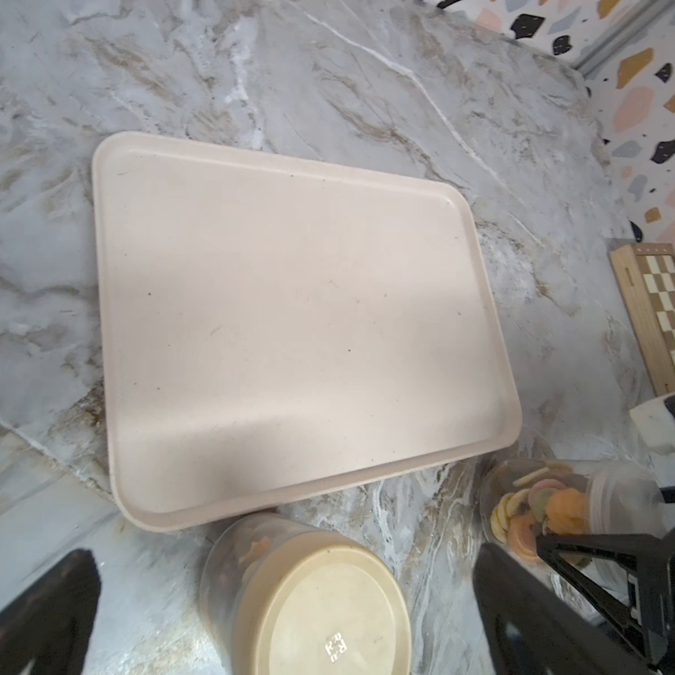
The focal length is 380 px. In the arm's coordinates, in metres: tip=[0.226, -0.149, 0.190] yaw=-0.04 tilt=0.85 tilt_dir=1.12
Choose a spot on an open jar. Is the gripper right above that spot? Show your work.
Open jar: at (619, 496)
Spot straight below the gripper: (176, 509)
Gap right in the image: about 0.284 m
Gap up in the image: about 0.006 m
Image right, in the arm's axes = (cos(yaw), sin(yaw)) = (cos(-0.04), sin(-0.04)) = (0.999, -0.040)
Image up, in the arm's axes = (-sin(yaw), cos(yaw)) = (0.040, 0.999)
Move = gap right * image right + gap up * image up = 0.284 * (0.999, -0.040) + 0.006 * (0.040, 0.999) = (0.284, -0.005) m
New position = tip + move = (0.226, -0.149) + (0.284, -0.005) = (0.510, -0.154) m
Distance to move = sqrt(0.284^2 + (-0.005)^2) = 0.284 m
Lined up (within 0.02 m)? 0.284 >= 0.02, so no
